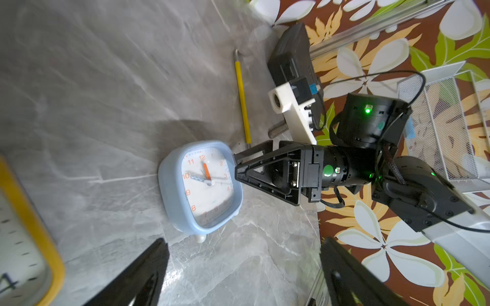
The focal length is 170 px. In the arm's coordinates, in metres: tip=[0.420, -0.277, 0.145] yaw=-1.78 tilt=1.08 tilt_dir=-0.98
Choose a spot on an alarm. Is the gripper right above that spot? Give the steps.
Alarm: at (203, 185)
Where the gripper would land: (141, 223)
Offset right in the image ≈ 0.044 m
Offset up in the image ≈ 0.035 m
Image right, in the arm's axes = (cos(yaw), sin(yaw)) = (cos(-1.78), sin(-1.78)) = (-0.208, -0.978)
Image up, in the arm's axes = (-sin(yaw), cos(yaw)) = (0.978, -0.208)
Move = offset right × image right + offset up × image up = 0.044 × (-0.208, -0.978) + 0.035 × (0.978, -0.208) = (0.025, -0.050) m
Target = tip + move = (0.420, -0.277) + (0.025, -0.050) = (0.445, -0.327) m
Distance to move = √(0.025² + (-0.050)²) = 0.056 m
Lined up (within 0.02 m)? 0.056 ≥ 0.02, so no
